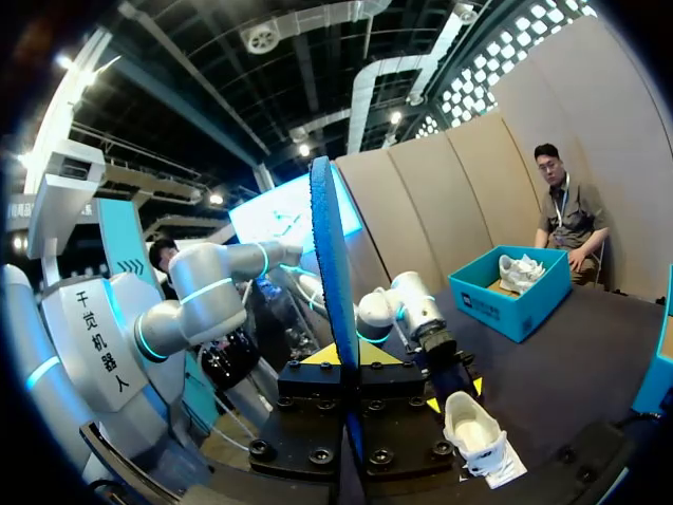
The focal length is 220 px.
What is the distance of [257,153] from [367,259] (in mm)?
4548

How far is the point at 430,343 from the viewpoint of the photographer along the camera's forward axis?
1.323 ft

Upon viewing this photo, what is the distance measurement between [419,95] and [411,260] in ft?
15.719

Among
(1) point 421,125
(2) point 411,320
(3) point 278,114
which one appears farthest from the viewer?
(1) point 421,125

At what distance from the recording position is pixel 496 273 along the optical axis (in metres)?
0.763

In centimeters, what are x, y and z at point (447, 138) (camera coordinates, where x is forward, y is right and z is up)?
(215.2, 128.5, 136.5)

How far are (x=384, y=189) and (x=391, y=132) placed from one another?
4.840 metres

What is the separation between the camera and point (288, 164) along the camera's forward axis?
6.060m

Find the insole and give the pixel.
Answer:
(321,274)

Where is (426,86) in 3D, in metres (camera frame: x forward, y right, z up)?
(4.083, 2.143, 4.211)

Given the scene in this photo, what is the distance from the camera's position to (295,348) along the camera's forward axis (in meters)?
2.228

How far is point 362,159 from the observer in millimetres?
2073

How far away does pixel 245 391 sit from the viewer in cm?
101.2

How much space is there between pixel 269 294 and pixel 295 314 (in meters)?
0.341

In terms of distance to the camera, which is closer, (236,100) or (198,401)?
(198,401)

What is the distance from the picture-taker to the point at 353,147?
19.280 feet

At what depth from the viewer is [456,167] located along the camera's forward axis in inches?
85.72

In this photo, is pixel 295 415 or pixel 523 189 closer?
pixel 295 415
